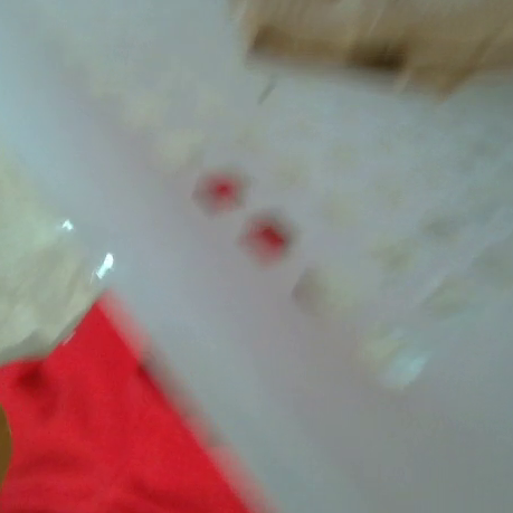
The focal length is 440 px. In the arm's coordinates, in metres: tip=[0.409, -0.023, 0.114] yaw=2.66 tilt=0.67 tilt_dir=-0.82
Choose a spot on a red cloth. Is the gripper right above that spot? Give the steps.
Red cloth: at (108, 463)
Where the gripper would land: (374, 298)
Error right in the picture: about -0.169 m
Error up in the picture: about -0.155 m
Picture right, in the arm's axes = (cos(yaw), sin(yaw)) = (cos(2.66), sin(2.66)) = (-0.886, 0.463)
Picture up, in the arm's axes = (-sin(yaw), cos(yaw)) = (-0.463, -0.886)
Move = error right * picture right + error up * picture up = -0.169 * (-0.886, 0.463) + (-0.155) * (-0.463, -0.886) = (0.221, 0.059) m
New position = tip + move = (0.409, -0.023) + (0.221, 0.059) = (0.630, 0.036) m
Length of the move = sqrt(0.221^2 + 0.059^2) = 0.229 m
Lined up (within 0.02 m)? 0.229 >= 0.02, so no
